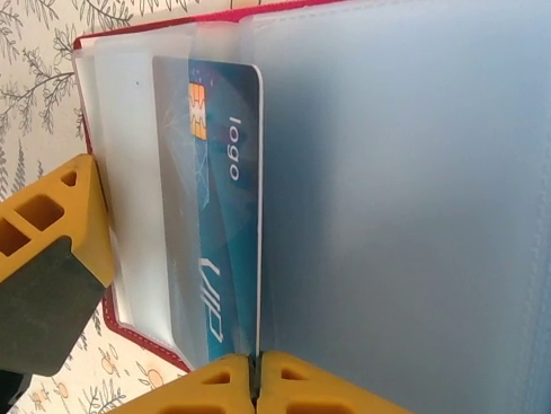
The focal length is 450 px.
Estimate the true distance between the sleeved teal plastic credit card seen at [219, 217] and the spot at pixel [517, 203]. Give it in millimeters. ~56mm
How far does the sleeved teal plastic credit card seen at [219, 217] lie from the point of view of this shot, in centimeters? ~9.6cm
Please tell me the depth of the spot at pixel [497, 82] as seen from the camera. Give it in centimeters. ~7.1cm
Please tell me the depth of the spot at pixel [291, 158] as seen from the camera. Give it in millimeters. ~99mm
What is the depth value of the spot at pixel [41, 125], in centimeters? ~17.4cm
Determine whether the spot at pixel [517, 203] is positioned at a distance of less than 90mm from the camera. Yes
